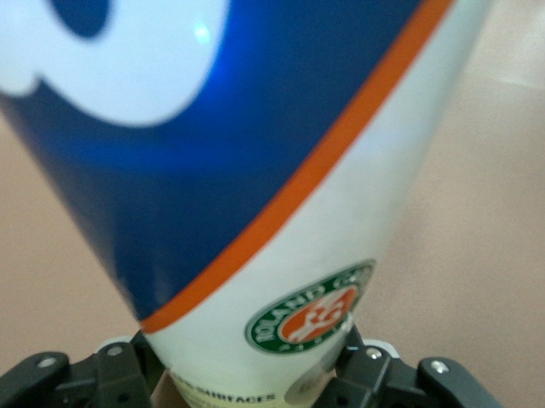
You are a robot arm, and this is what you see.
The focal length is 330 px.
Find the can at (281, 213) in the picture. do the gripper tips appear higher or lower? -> The gripper tips are lower in the picture.
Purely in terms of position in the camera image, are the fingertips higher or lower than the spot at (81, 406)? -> In the camera image, the fingertips appear higher than the spot at (81, 406).
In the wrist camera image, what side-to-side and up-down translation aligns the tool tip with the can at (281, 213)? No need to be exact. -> It needs 0.01m to the right and 0.07m up.
